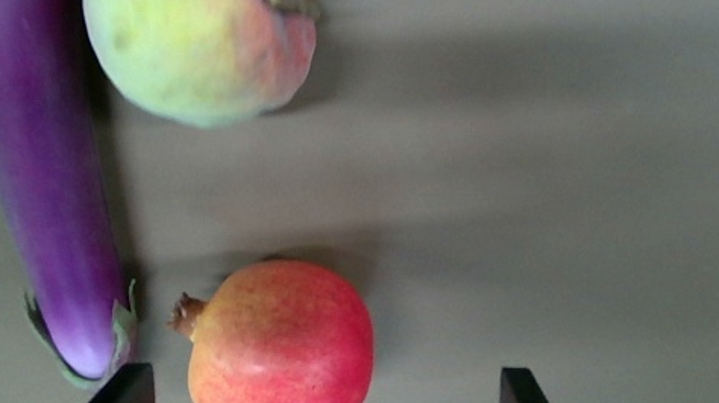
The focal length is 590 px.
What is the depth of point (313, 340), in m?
0.220
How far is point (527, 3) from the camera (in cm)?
23.5
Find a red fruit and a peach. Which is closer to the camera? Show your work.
Red fruit: at (281, 365), depth: about 21.5 cm
Peach: at (200, 14), depth: about 16.8 cm
Compare the depths: 16.8 < 21.5
Closer: peach
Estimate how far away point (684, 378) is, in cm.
30.2
